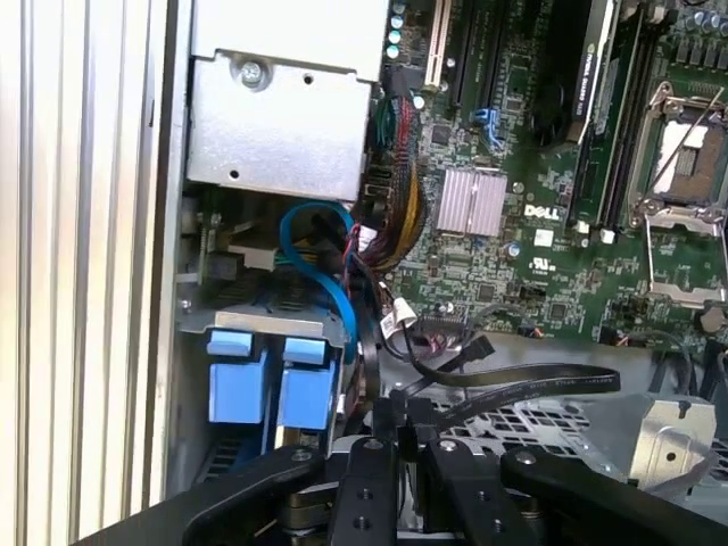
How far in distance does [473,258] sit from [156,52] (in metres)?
0.262

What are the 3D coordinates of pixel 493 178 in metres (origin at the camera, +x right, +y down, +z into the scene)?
(0.087, -0.068, 0.303)

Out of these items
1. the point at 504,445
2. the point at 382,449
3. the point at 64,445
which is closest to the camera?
the point at 382,449

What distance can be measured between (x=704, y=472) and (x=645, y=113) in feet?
0.762

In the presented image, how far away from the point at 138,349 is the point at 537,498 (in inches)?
12.48

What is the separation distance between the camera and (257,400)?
189 mm

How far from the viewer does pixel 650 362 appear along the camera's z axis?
364 millimetres

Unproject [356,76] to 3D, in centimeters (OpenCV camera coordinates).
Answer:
(-0.3, -7.2, 15.9)

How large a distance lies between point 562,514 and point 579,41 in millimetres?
238

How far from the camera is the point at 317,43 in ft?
0.511

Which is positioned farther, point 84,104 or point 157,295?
point 84,104

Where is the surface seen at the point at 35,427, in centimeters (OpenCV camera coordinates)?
(-25.3, 11.5, 34.1)

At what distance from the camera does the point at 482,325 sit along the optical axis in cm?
33.4

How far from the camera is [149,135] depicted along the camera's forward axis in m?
0.314

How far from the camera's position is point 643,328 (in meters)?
0.342

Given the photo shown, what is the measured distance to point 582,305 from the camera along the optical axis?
1.108 feet

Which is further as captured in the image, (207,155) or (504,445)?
(504,445)

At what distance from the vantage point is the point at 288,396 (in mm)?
189

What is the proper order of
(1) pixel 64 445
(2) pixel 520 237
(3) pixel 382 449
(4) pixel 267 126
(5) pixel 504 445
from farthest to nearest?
(1) pixel 64 445
(2) pixel 520 237
(5) pixel 504 445
(4) pixel 267 126
(3) pixel 382 449

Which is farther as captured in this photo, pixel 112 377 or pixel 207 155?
pixel 112 377

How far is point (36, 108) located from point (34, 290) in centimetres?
12.7

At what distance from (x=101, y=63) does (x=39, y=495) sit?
1.086ft

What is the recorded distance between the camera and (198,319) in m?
0.187
